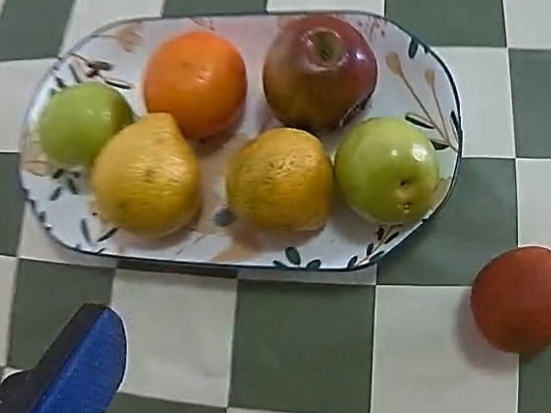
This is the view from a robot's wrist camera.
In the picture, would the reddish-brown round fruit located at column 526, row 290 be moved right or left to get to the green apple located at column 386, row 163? Left.
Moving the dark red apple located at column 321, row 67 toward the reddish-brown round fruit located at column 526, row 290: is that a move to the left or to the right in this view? Right.
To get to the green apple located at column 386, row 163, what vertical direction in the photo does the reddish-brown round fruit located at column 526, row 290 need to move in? Up.
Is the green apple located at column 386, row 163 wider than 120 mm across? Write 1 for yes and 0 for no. 0
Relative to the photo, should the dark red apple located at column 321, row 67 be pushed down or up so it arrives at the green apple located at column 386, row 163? Down.
